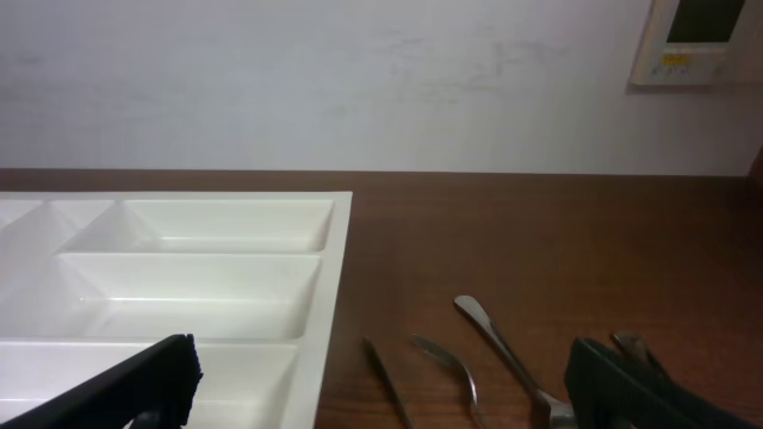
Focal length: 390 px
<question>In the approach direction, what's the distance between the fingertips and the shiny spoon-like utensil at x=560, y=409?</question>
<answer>About 11.0 cm.</answer>
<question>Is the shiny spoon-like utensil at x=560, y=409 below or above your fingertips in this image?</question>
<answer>Below.</answer>
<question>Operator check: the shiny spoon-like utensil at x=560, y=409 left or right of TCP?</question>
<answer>Right.</answer>
